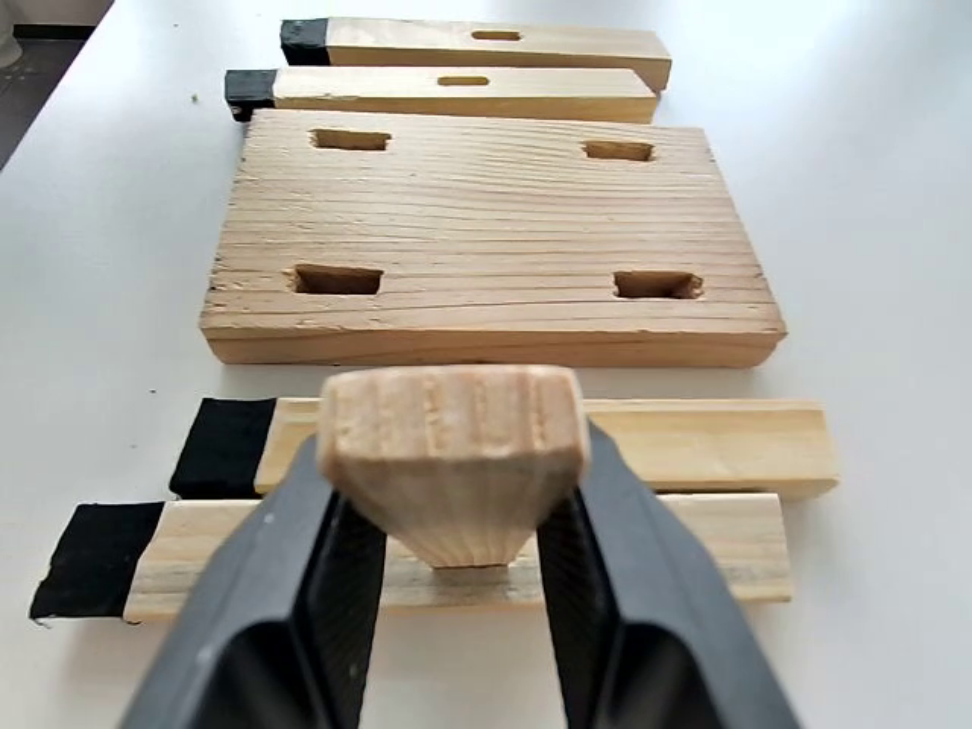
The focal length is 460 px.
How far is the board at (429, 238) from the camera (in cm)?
18.9
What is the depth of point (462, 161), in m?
0.210
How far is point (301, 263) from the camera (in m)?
0.181
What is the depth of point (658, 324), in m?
0.175
